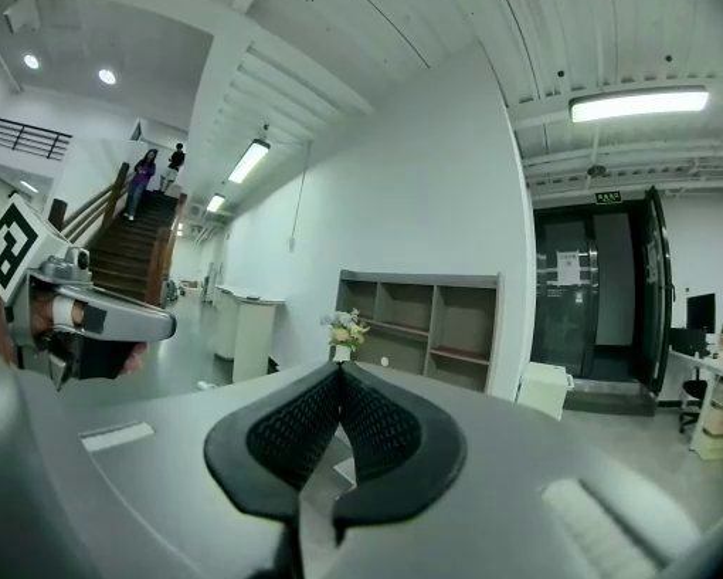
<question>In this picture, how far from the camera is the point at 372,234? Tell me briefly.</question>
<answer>That's 132 centimetres.</answer>
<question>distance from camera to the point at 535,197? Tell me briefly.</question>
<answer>Looks like 241 centimetres.</answer>
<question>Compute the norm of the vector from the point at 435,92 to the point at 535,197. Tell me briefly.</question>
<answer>Roughly 238 centimetres.</answer>
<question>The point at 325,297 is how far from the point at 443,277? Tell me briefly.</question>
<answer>Roughly 89 centimetres.</answer>
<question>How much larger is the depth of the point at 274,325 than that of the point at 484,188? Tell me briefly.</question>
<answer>Roughly 122 centimetres farther from the camera.</answer>
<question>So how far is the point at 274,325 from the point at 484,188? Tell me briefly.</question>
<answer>I'd say 208 centimetres.</answer>
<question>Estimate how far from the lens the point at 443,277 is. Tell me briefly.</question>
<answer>Close to 98 centimetres.</answer>
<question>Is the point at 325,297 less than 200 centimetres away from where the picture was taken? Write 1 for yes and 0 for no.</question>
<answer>1</answer>
